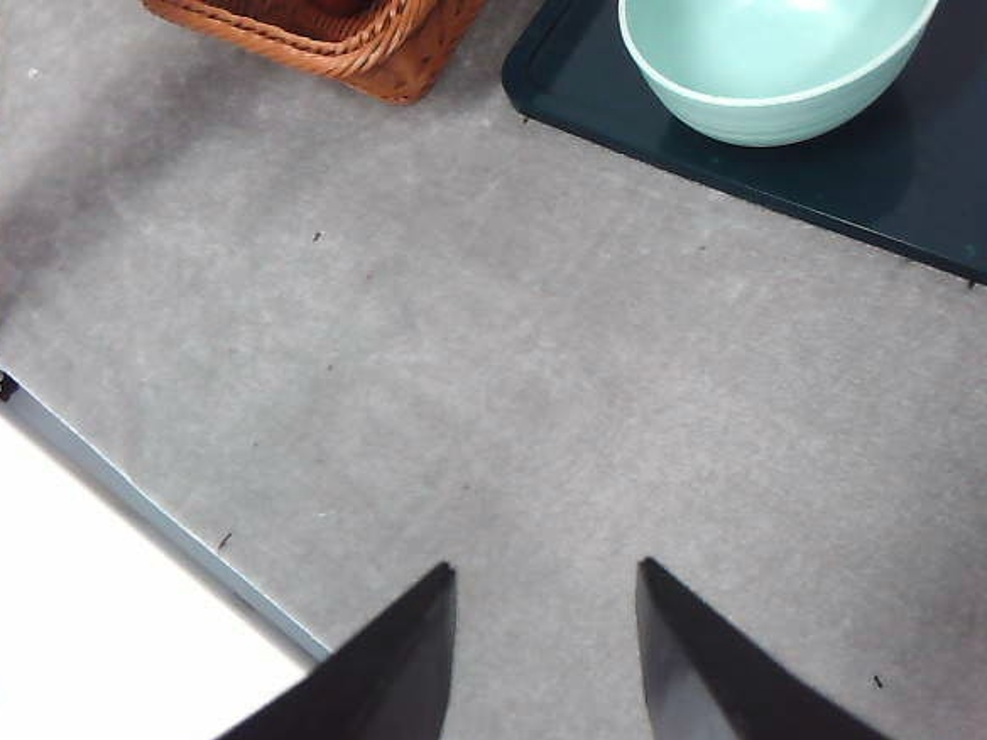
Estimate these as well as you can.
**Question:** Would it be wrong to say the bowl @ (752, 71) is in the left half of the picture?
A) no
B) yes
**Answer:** B) yes

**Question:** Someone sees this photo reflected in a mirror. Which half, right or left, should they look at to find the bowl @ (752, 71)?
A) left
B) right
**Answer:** A) left

